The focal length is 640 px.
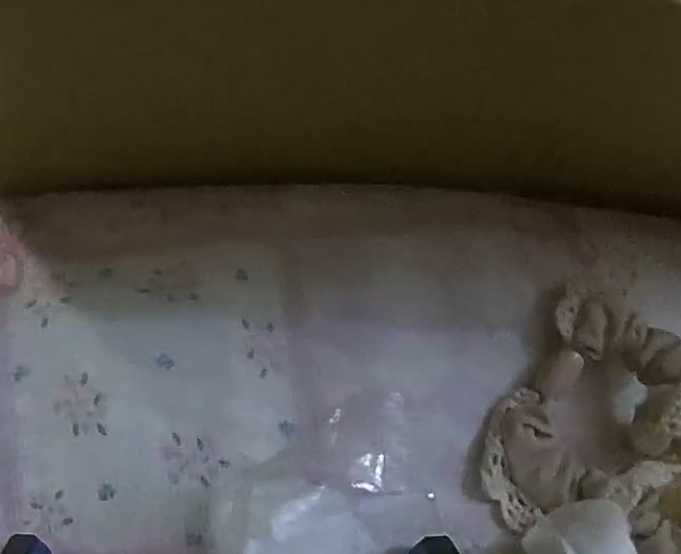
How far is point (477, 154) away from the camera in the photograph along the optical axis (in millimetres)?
127

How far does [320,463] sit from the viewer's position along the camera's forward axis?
0.12m

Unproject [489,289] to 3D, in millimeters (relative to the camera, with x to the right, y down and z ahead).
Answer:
(33, 2, 141)

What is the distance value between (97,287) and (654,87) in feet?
0.35

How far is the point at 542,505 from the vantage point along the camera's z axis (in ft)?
0.41

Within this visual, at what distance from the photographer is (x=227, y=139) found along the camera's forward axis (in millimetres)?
115

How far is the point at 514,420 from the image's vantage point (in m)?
0.13

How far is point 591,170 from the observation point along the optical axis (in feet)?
0.44

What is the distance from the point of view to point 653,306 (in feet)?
0.49

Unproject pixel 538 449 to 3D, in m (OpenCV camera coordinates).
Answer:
(0.043, 0.035, 0.129)

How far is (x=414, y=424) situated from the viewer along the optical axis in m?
0.13

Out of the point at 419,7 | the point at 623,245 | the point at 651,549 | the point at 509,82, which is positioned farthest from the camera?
the point at 623,245

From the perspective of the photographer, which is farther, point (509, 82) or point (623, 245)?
point (623, 245)

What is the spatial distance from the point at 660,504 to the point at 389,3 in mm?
112

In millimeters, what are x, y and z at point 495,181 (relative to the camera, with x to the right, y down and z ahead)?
(36, -22, 144)

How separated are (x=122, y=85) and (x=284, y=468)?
74mm

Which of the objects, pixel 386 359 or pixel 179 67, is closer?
pixel 179 67

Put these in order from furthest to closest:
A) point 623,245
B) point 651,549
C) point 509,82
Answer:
point 623,245 > point 651,549 > point 509,82

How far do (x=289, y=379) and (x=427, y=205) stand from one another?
5.2 cm

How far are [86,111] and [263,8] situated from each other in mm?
39

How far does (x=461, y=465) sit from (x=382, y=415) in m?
0.02

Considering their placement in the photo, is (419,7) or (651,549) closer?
(419,7)

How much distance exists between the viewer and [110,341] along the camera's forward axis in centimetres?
11.7
